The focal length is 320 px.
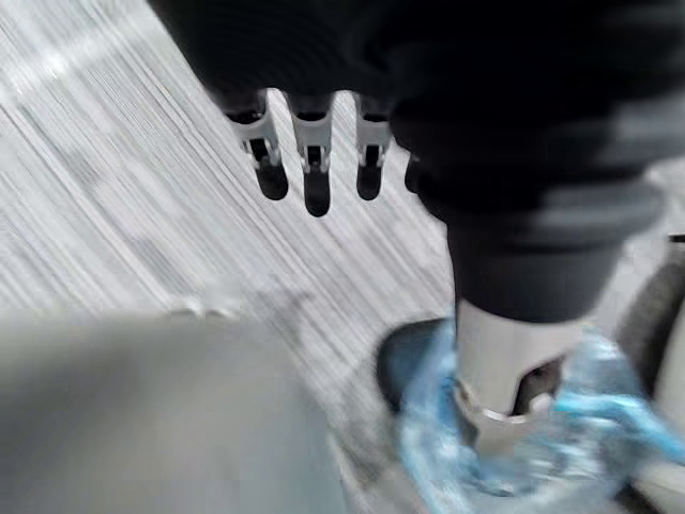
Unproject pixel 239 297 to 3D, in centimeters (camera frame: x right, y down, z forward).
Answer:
(-19.2, 5.3, 54.4)

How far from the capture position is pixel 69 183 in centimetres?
49.8

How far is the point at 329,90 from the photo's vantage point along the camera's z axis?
0.07 metres

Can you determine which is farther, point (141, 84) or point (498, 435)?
point (141, 84)

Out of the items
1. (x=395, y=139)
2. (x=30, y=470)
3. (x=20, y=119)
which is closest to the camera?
(x=395, y=139)

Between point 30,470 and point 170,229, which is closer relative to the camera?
point 30,470

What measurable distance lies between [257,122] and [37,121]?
61.1 cm

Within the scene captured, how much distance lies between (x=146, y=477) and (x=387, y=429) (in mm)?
495

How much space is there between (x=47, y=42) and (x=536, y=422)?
2.692ft

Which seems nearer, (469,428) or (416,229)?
(469,428)

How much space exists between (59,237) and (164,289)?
0.17 metres

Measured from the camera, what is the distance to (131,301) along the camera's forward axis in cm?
49.6

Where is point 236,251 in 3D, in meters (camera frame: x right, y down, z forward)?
(-0.202, -0.025, 0.554)

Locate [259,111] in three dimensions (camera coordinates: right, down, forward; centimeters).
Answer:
(-3.5, -5.8, 12.2)

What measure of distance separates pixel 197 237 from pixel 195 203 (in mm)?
58

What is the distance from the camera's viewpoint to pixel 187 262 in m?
0.53

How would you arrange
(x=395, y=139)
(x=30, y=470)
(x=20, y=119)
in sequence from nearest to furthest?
(x=395, y=139)
(x=30, y=470)
(x=20, y=119)

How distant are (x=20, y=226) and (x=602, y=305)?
116.2cm

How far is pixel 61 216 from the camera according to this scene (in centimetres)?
48.8

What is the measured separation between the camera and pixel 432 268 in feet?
2.19

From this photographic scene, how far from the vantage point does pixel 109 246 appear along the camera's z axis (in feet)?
1.64

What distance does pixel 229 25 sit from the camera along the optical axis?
0.199 feet

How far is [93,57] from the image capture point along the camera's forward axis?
0.54 m
